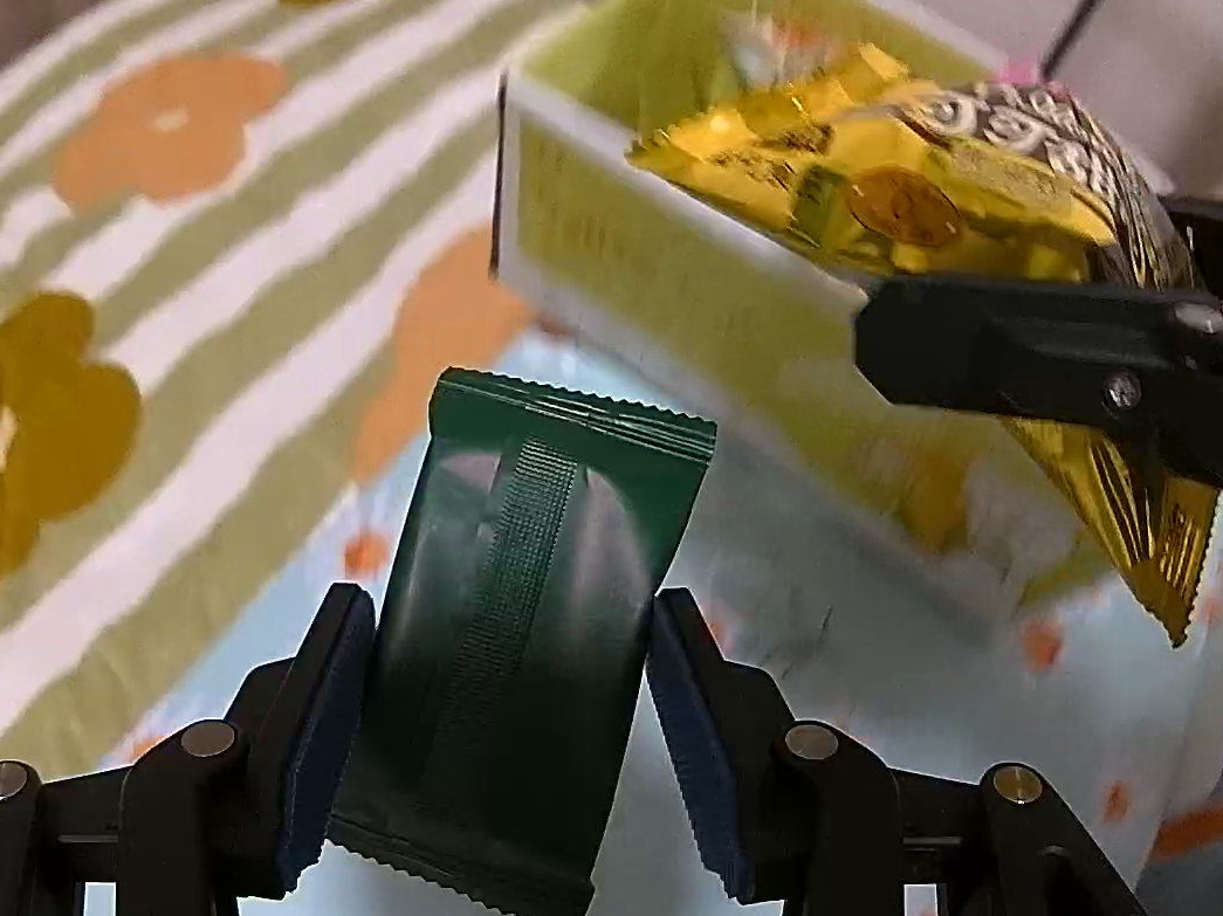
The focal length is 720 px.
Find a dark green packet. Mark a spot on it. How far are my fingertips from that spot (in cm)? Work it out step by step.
Where the fingertips would meet: at (513, 612), depth ≈ 13.1 cm
Dark green packet: at (512, 642), depth ≈ 12.4 cm
Ahead = object depth − fingertip depth = 12.4 − 13.1 = -0.7 cm
Right of the fingertips ≈ 0.0 cm
Down from the fingertips ≈ 0.4 cm
Distance = √(ahead² + right² + down²) = √((-0.7)² + 0.0² + 0.4²) = 0.8 cm
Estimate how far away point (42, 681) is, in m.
0.415
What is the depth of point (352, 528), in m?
0.325
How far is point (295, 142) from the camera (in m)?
0.716
